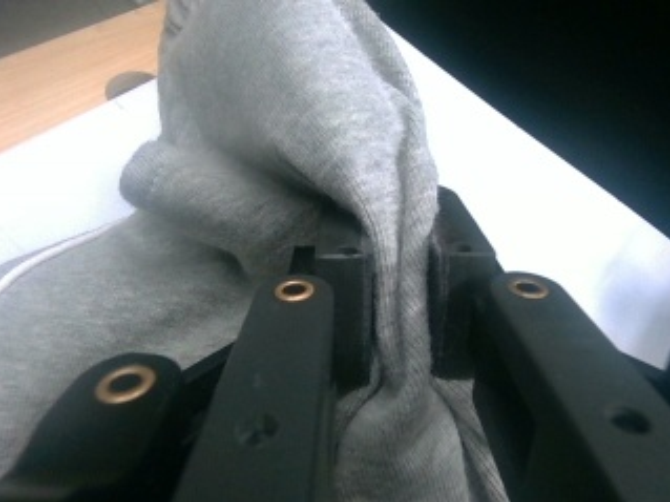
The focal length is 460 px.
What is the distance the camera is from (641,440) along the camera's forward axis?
0.158 ft

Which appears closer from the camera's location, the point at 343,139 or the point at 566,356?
the point at 566,356

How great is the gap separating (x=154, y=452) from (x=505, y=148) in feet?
1.467

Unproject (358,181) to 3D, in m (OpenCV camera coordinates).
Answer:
(0.005, -0.014, 0.095)

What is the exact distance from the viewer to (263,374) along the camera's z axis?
61 mm

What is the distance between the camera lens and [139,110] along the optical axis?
1.192 feet

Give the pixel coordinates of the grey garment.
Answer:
(263, 148)

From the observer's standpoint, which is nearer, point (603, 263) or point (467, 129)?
point (603, 263)

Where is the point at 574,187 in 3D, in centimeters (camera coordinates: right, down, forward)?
(23.5, -6.2, 43.3)

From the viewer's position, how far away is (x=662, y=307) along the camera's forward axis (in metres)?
0.385

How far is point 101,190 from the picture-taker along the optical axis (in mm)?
323

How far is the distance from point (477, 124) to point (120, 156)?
32.3 cm

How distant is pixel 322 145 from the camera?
9.9cm

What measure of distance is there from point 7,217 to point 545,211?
0.418 meters

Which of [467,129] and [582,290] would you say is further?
[467,129]

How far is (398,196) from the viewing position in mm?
98

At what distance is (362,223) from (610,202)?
433 mm

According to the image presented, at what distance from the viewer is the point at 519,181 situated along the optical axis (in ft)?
1.387
